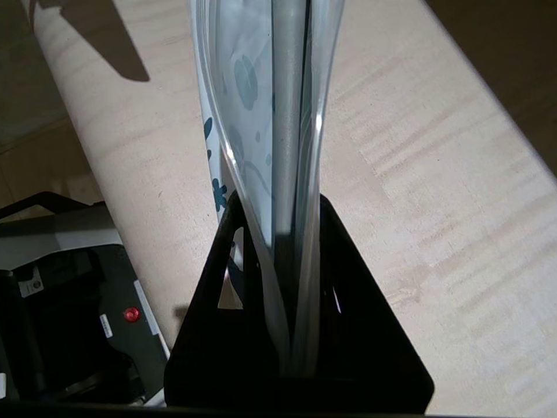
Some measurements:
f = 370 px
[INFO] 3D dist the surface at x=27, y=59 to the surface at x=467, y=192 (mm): 1321
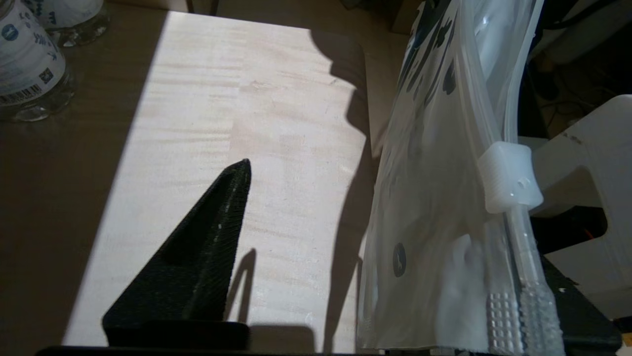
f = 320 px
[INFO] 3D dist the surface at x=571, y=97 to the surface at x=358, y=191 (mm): 1754
